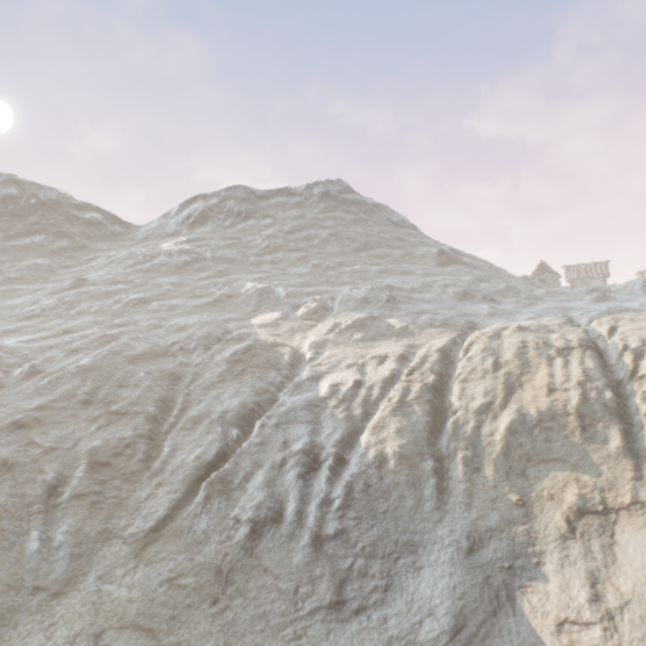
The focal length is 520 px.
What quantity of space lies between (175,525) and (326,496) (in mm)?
6785

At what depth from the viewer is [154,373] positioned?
37315mm

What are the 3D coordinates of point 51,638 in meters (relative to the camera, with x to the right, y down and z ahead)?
(-9.19, 10.69, 17.38)

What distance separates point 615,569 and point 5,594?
72.5 ft

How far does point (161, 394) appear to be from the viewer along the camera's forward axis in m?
34.2

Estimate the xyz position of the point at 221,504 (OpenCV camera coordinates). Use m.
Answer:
(-4.61, 8.24, 23.47)

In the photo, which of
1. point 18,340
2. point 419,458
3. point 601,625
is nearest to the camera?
point 601,625

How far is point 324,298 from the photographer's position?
56378 millimetres

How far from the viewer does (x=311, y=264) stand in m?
76.6

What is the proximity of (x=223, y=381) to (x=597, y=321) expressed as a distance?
28.1 m

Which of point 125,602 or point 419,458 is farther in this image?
point 419,458

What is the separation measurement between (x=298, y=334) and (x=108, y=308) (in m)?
23.0

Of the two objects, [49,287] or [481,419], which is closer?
[481,419]

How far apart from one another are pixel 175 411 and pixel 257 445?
7331 millimetres

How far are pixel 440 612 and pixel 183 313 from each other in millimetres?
41480

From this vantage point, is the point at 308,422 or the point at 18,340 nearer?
the point at 308,422

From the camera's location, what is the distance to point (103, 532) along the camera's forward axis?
22.5 metres

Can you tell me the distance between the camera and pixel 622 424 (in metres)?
25.9

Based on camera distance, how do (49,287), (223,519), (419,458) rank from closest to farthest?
1. (223,519)
2. (419,458)
3. (49,287)

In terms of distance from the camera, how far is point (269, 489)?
24.1m

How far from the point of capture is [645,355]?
3098 centimetres

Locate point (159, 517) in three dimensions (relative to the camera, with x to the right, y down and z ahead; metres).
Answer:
(-7.37, 8.78, 23.24)

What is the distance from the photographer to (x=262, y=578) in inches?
787
